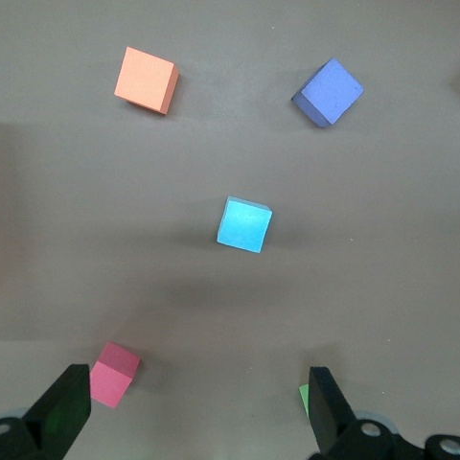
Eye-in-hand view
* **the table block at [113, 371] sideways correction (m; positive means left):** +0.15
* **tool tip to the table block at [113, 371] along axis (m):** 0.37
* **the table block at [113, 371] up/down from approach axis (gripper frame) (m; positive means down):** +0.17
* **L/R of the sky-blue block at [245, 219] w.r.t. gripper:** right
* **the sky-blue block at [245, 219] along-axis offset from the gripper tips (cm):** 34
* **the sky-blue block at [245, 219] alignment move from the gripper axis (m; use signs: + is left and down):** [-0.04, -0.05]
